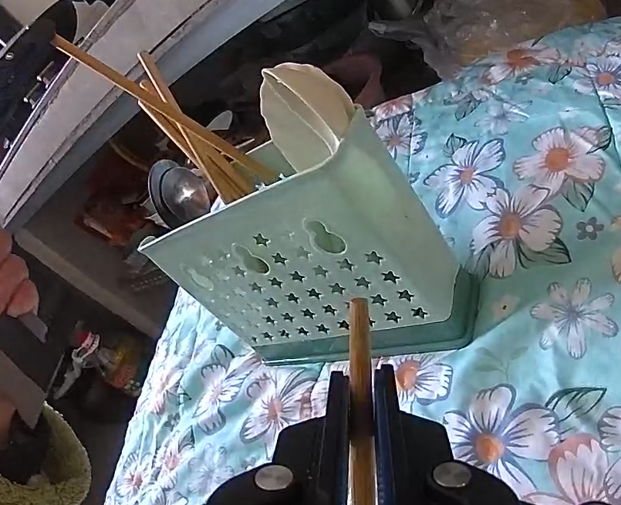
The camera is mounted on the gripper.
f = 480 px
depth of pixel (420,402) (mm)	259
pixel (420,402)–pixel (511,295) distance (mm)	83
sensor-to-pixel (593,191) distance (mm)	260
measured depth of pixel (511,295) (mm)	263
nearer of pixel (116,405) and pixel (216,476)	pixel (216,476)
